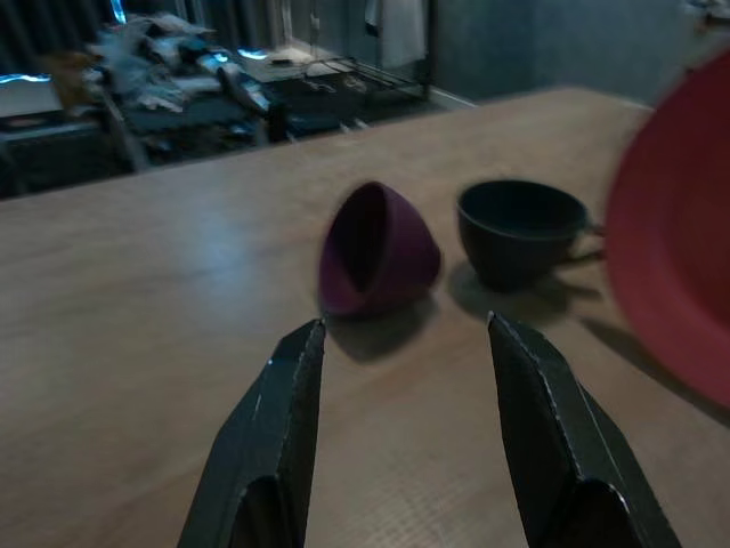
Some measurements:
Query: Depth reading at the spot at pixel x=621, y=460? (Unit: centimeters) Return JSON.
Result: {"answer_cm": 6.7}
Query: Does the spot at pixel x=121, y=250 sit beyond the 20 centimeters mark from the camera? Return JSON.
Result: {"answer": true}
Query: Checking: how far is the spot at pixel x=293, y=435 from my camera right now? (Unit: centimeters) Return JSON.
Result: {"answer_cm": 7.3}
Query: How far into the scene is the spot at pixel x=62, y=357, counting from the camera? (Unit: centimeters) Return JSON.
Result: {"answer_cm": 29.0}
